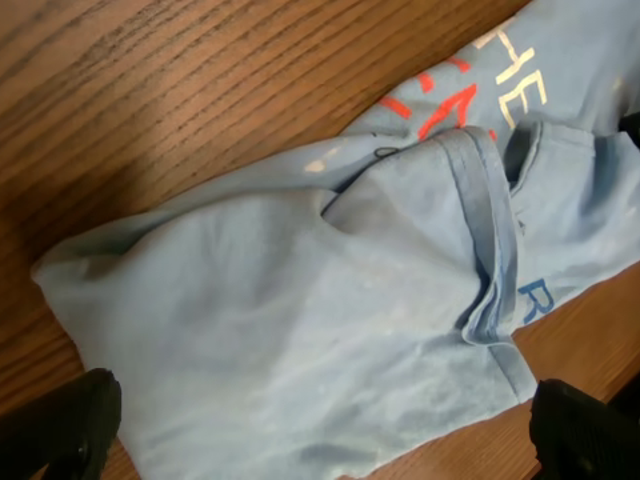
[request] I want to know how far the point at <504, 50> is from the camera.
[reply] about 250 mm
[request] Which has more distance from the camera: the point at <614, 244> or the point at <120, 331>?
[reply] the point at <614, 244>
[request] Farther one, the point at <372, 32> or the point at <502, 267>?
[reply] the point at <502, 267>
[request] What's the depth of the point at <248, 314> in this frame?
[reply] about 203 mm
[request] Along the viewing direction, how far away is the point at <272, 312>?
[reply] about 206 mm
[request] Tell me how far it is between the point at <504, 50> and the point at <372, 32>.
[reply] about 87 mm
